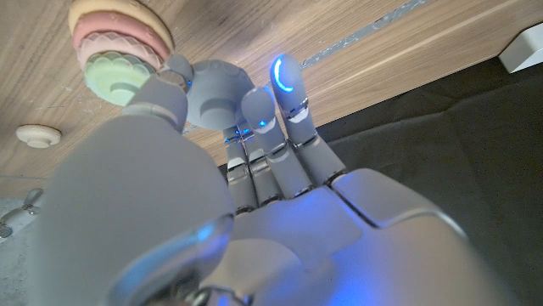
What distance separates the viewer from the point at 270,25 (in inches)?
9.47

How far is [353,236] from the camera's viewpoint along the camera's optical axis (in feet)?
0.195

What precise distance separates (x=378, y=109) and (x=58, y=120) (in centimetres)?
66.4

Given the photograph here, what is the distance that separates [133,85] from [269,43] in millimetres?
175

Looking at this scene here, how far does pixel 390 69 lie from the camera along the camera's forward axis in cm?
36.9

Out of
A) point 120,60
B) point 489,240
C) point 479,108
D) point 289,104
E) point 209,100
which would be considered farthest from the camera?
point 479,108

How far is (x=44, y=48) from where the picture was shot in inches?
8.41

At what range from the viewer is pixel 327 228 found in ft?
0.208

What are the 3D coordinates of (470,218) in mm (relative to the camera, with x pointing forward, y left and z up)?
(366, -391, -107)

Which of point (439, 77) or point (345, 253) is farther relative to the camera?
point (439, 77)

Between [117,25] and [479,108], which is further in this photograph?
[479,108]

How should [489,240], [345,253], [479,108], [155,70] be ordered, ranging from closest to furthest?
[345,253]
[155,70]
[489,240]
[479,108]

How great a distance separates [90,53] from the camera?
173mm

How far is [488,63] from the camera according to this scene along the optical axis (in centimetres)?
41.2

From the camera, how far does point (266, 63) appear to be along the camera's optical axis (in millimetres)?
296

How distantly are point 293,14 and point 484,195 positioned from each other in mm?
469

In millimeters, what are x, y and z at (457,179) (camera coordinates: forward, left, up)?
(391, -392, -42)

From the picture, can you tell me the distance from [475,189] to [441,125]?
13.6cm

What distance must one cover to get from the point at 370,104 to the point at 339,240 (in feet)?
1.686

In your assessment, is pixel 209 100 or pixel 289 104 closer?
pixel 289 104

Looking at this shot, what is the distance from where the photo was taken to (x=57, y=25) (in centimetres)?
19.6

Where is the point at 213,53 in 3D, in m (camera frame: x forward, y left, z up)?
(0.262, 0.074, 0.131)

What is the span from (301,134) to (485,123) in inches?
20.55
